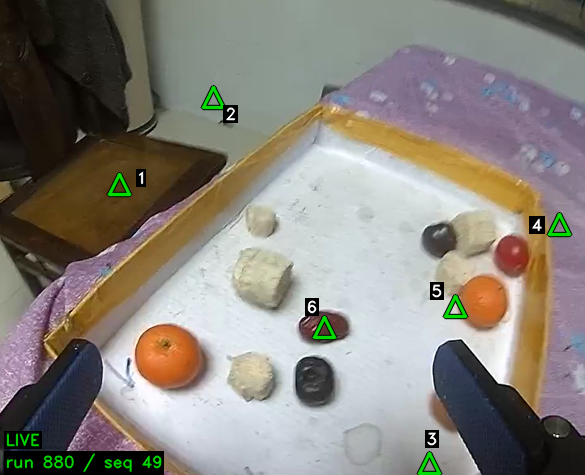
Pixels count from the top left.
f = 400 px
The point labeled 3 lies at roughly 177 millimeters from the camera.
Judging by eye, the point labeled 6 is 219 millimeters from the camera.
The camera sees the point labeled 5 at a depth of 256 millimeters.
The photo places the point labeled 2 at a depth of 1889 millimeters.
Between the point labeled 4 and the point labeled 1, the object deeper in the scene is the point labeled 1.
